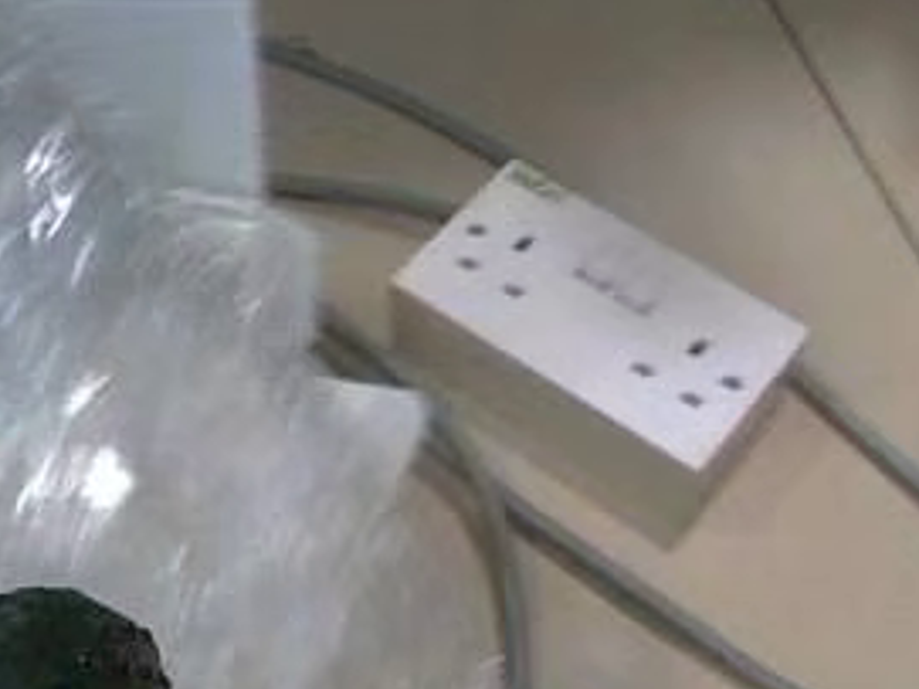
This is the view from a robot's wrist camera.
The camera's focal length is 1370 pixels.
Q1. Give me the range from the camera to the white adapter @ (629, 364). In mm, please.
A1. Approx. 503 millimeters.

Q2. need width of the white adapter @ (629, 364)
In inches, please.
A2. Approx. 3.7 inches.

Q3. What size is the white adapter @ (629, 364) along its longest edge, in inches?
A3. Approx. 5.6 inches.

